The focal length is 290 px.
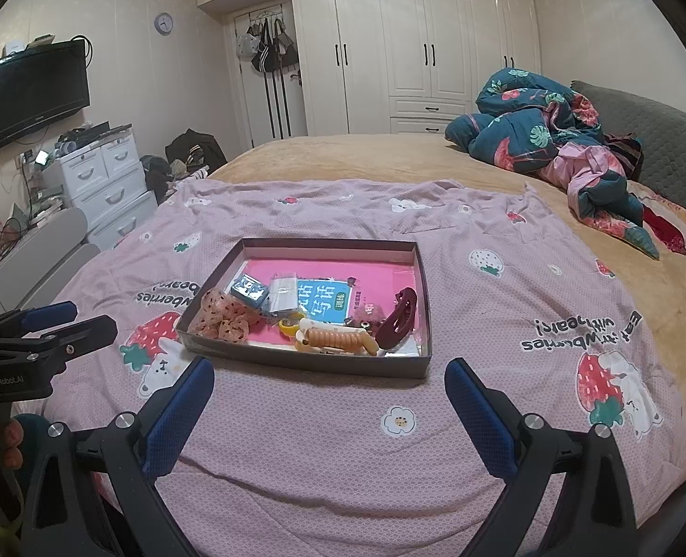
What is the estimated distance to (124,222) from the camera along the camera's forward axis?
3.973ft

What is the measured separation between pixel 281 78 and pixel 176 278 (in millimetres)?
3155

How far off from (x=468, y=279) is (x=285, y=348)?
27.5cm

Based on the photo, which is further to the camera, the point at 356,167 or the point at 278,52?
the point at 278,52

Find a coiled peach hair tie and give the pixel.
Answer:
(339, 339)

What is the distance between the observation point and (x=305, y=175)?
2.963 ft

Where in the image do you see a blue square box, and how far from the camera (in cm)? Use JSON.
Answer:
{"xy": [249, 288], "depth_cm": 35.0}

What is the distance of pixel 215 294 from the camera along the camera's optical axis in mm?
363

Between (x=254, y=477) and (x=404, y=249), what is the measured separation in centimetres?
38.0

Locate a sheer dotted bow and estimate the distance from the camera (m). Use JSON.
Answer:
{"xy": [223, 317], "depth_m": 0.344}

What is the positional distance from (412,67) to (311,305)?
102.95 inches

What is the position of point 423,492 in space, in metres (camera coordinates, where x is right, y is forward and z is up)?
(0.069, 0.183, -0.177)

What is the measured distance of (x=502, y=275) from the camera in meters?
0.40

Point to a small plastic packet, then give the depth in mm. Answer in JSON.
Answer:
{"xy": [284, 292], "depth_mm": 385}

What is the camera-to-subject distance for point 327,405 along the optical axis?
10.48 inches

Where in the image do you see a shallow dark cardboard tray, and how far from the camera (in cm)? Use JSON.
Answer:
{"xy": [304, 360], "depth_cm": 28.9}

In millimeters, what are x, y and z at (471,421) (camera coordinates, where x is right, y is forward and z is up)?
(46, 85, -50)

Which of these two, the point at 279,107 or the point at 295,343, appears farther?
the point at 279,107

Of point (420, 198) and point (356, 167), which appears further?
point (356, 167)

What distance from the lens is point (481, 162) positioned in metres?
1.06

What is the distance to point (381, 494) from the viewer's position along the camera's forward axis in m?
0.19

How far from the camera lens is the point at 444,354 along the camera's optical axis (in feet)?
1.01
